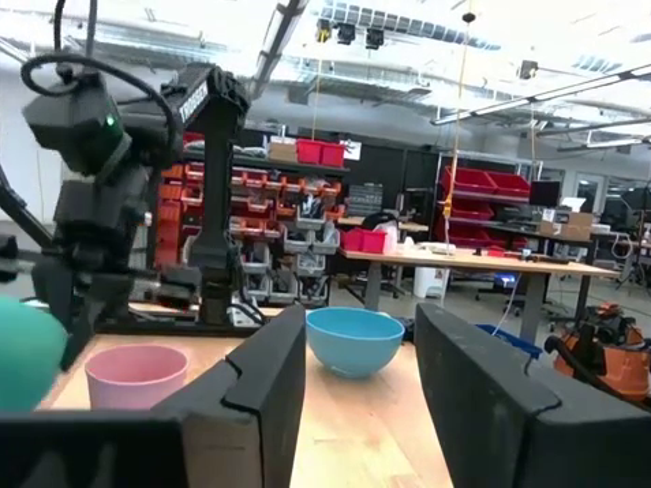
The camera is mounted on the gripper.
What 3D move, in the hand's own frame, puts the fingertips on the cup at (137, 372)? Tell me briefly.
169 mm left, 187 mm down and 228 mm forward to reach the cup at (137, 372).
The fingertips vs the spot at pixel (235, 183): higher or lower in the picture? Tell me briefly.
The fingertips are lower in the picture.
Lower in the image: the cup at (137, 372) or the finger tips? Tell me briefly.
In the image, the cup at (137, 372) appears lower than the finger tips.
